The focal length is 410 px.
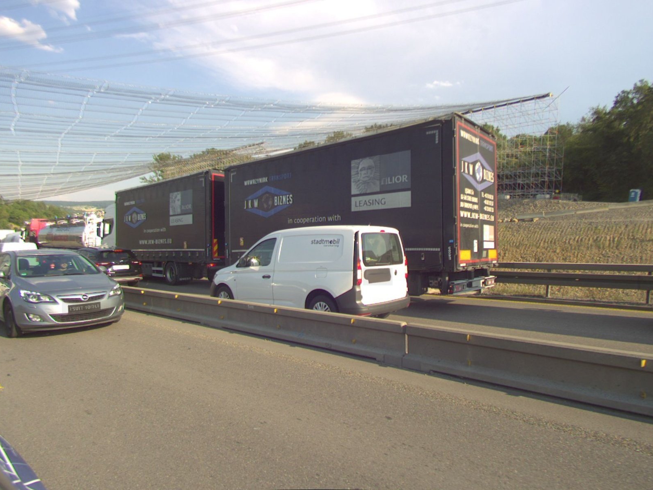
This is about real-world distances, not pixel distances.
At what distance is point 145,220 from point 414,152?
1238cm

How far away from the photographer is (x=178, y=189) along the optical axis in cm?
1511

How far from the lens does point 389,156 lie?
9.16 m

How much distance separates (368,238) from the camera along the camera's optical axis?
629 centimetres

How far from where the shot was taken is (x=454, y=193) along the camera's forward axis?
26.8 ft

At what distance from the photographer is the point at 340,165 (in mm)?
9980

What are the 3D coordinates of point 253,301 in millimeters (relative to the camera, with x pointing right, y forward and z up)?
(-1398, 7804, -1044)

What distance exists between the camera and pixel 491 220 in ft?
31.4

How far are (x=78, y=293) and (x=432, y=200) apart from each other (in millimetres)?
7235

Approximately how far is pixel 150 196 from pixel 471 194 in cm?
1274

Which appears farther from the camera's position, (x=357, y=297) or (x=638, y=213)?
(x=638, y=213)

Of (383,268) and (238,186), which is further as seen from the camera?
(238,186)

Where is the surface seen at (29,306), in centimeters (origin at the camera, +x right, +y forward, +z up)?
(-535, 727, -109)

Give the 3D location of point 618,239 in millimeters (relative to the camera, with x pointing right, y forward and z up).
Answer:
(38492, 54142, 696)

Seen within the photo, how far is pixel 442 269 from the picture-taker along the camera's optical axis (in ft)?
27.5

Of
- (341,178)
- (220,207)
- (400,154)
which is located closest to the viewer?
(400,154)

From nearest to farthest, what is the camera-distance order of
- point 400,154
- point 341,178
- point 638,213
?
1. point 400,154
2. point 341,178
3. point 638,213

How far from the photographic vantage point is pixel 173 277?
51.9ft

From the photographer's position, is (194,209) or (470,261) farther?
(194,209)

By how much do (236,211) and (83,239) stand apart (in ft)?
49.8

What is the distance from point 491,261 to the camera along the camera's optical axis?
373 inches

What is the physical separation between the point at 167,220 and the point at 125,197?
13.4ft

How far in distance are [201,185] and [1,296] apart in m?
7.26
